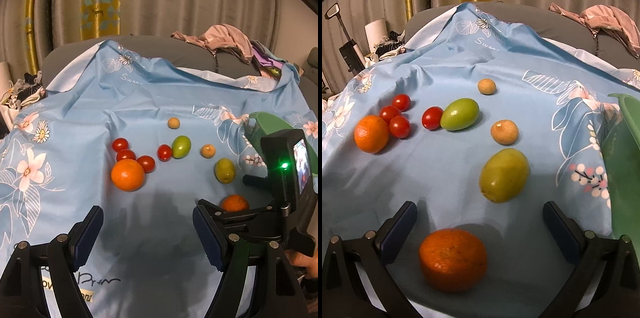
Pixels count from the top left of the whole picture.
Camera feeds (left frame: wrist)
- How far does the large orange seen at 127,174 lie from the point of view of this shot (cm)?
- About 18.9 centimeters
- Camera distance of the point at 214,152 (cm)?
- About 26.4 centimeters
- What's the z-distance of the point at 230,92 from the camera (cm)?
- About 55.7 centimeters
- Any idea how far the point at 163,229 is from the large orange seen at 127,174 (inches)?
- About 3.3 inches
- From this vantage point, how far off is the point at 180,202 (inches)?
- About 8.1 inches
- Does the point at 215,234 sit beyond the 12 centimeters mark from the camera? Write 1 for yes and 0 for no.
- 0
